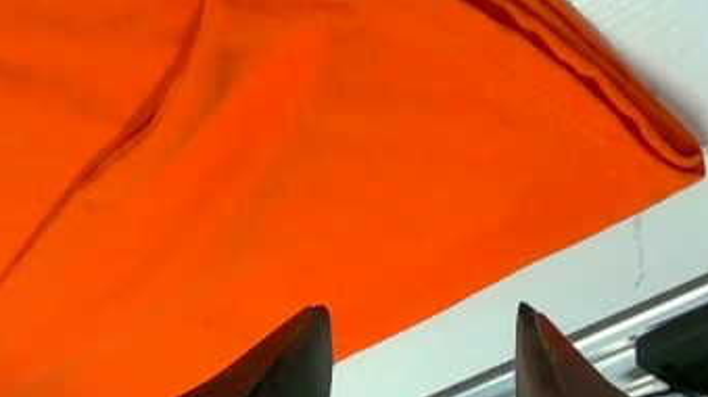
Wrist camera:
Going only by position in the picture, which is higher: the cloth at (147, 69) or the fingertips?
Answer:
the cloth at (147, 69)
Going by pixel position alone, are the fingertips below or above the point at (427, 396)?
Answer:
above
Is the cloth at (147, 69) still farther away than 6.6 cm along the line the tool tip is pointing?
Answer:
yes
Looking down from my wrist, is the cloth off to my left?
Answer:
yes
